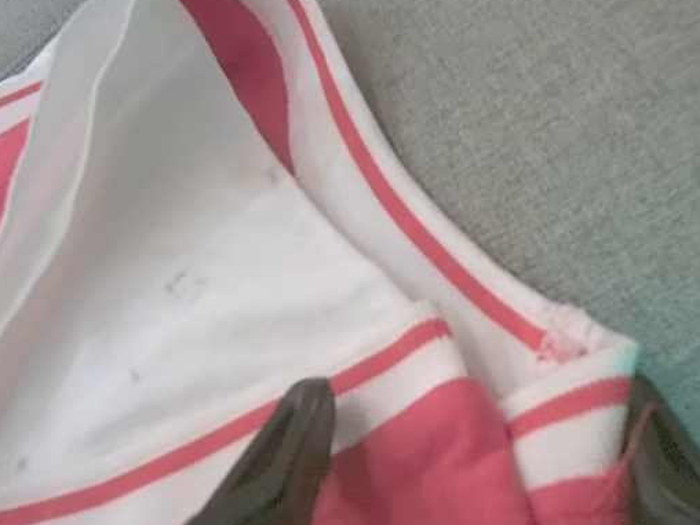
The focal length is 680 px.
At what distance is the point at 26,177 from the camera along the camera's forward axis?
0.505ft

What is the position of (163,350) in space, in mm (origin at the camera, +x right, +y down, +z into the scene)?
(-35, 17, 137)

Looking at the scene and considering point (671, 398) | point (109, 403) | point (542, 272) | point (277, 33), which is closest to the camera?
point (671, 398)

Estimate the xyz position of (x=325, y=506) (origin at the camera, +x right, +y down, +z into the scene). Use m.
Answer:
(-0.004, 0.038, 0.104)

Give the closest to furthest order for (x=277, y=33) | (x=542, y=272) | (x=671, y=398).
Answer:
(x=671, y=398), (x=542, y=272), (x=277, y=33)

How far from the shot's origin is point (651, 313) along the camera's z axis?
0.318 ft

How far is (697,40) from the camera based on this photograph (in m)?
0.117

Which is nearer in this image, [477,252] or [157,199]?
[477,252]

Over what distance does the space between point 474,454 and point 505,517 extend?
10 millimetres

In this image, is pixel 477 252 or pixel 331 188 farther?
pixel 331 188

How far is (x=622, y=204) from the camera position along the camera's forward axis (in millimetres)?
109

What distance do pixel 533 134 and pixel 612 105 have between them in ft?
0.049

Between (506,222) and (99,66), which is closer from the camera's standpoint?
(506,222)

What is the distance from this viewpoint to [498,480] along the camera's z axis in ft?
0.294

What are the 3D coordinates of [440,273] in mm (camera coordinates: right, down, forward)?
(16, 2, 119)

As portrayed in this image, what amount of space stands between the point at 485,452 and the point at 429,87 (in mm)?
86

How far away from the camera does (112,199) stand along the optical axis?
5.92 inches

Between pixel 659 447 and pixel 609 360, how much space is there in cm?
1.4

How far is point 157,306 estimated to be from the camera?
14.4 cm

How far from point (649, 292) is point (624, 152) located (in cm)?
2.8

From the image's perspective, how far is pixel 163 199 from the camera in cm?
15.2

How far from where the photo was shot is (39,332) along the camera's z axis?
0.149 metres

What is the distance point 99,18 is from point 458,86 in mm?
74
